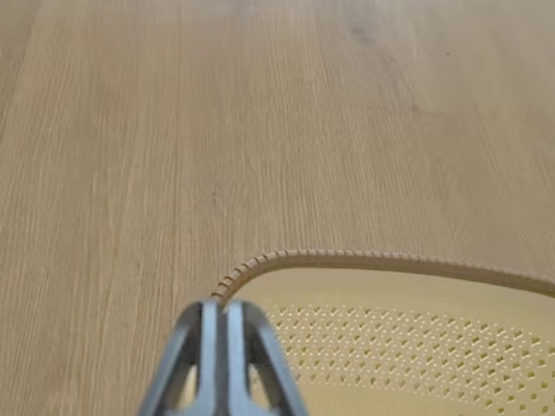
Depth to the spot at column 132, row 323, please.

I'd estimate 601 millimeters.

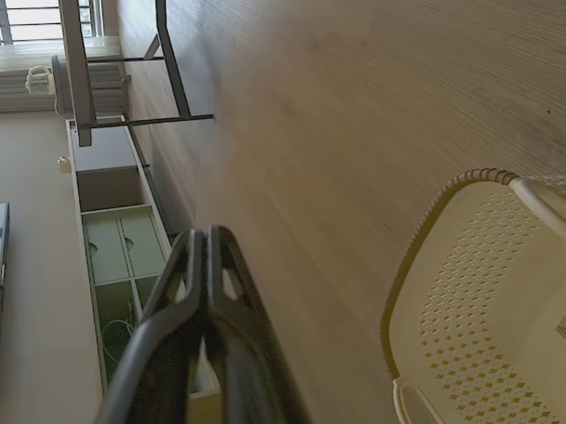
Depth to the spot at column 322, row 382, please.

I'd estimate 1143 millimeters.

